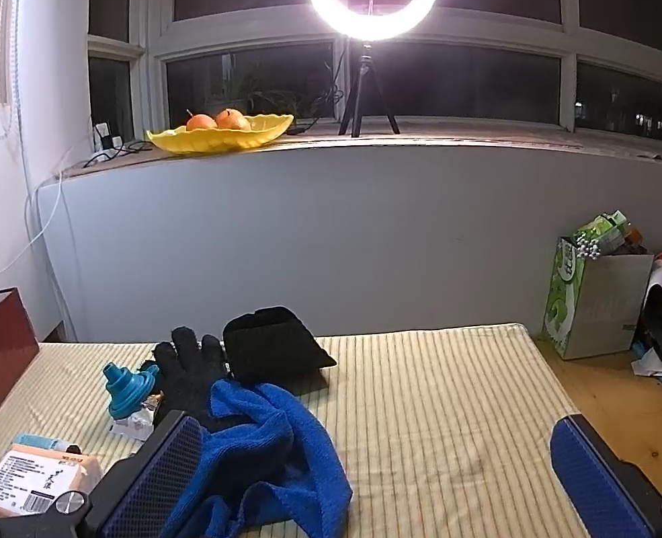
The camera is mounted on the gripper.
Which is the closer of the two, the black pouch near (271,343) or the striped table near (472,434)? The striped table
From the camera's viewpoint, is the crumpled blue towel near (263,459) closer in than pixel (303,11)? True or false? True
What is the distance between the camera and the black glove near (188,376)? 0.409 m
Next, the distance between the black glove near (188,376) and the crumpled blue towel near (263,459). 0.161 m
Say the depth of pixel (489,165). 0.731 m
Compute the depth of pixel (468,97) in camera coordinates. 1.388 m
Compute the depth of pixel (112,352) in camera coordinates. 0.488 m
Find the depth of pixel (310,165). 0.735 m
